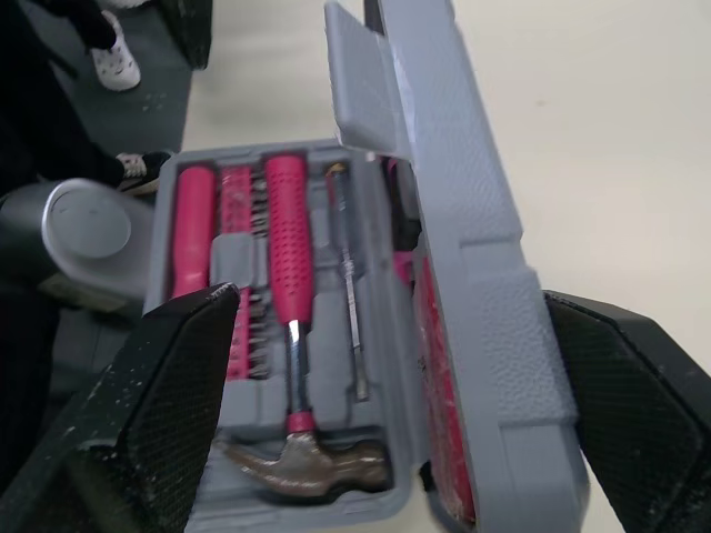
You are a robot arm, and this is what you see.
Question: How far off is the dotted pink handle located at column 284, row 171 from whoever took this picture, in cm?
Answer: Approximately 25.2cm.

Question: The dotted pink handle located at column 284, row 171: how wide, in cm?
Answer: Approximately 2.1cm.

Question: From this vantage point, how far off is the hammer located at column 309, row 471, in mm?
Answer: Approximately 189mm.

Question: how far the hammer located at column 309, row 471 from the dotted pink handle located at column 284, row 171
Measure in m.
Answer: Approximately 0.159m.

